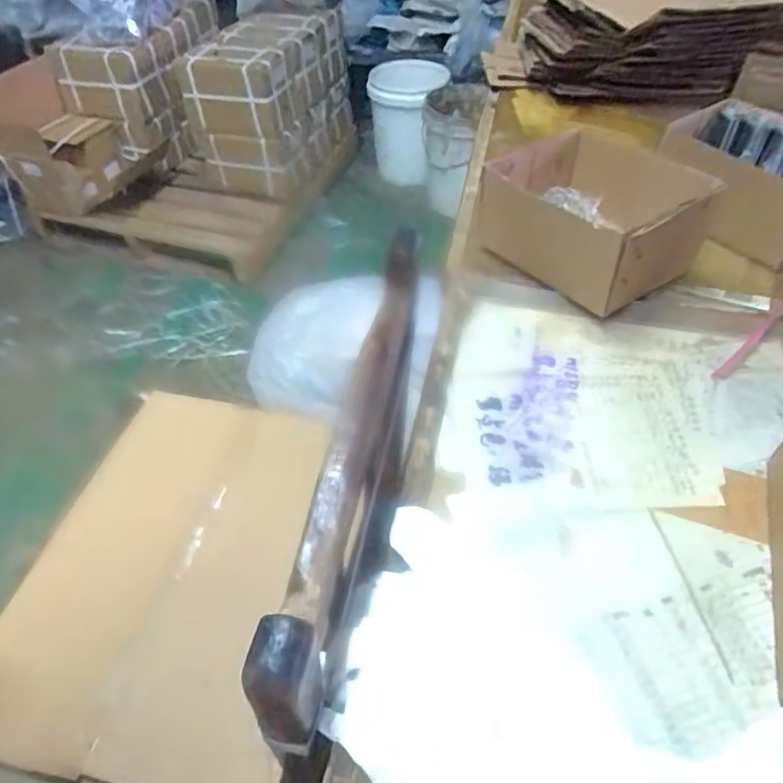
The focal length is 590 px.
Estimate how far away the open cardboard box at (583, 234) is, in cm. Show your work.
Edges: (482, 172), (693, 263)
Real span ≈ 24.2 cm
Span in pixels = √((693 - 482)² + (263 - 172)²) = 230 px
Distance from the camera = focal length × real span / span in pixels = 590 × 24.2 / 230 = 62.1 cm
